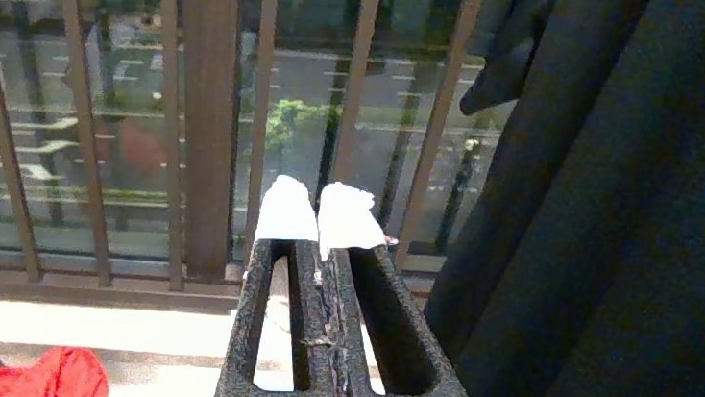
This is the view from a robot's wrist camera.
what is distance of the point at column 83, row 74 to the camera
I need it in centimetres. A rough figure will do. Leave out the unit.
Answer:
87
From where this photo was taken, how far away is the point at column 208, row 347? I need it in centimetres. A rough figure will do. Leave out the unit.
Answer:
108
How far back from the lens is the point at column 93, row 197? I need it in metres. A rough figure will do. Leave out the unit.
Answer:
1.01
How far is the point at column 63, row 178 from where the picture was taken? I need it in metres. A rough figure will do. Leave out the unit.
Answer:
0.99
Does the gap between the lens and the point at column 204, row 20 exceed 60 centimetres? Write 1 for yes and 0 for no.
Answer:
1
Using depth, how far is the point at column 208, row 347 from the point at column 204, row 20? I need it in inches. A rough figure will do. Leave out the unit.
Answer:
22
